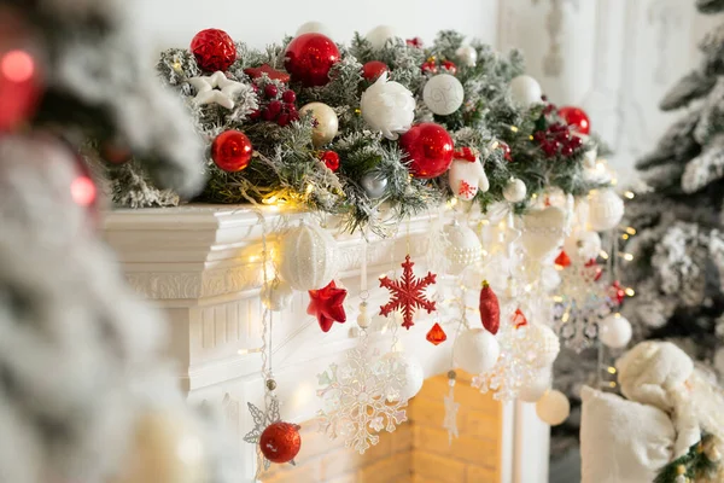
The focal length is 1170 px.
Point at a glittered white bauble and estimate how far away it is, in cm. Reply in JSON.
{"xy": [308, 257], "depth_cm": 177.1}
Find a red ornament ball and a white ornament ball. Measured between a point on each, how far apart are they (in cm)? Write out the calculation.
Red ornament ball: at (310, 59), depth: about 197.4 cm
White ornament ball: at (387, 108), depth: about 190.1 cm
Gap in the image plane: about 15.7 cm
Depth gap = 197.4 - 190.1 = 7.3 cm
Total distance = sqrt(gap in the image plane^2 + depth gap^2) = sqrt(15.7^2 + 7.3^2) = 17.3 cm
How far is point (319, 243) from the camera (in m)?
1.778
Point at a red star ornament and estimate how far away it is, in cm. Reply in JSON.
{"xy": [407, 294], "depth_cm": 200.6}
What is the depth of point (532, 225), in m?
2.343
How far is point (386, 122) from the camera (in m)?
1.910
